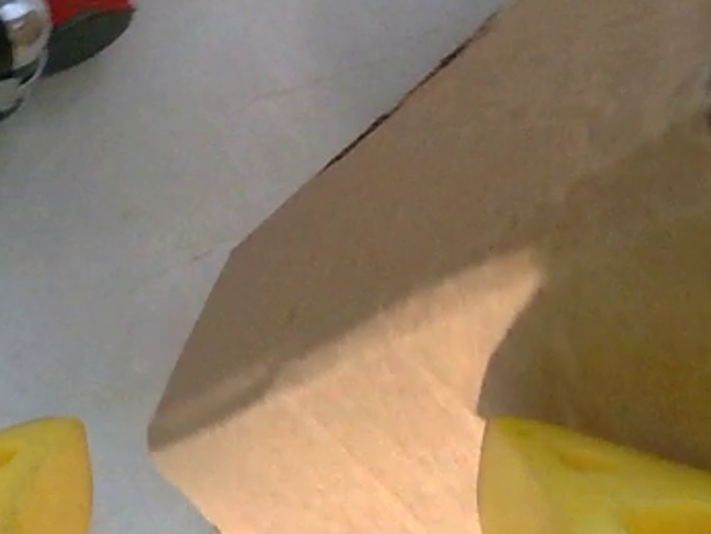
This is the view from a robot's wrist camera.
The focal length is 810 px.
Query: With col = 1 - int(2 * x / width), which index would the box at pixel (x=601, y=229) get, column 1 or column 0? Answer in JSON.
Result: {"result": "column 0"}
Query: Where would you grab the box at pixel (x=601, y=229), its right or left side, to pull it out toward the nearest side edge of the image? Answer in JSON.
Result: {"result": "right"}
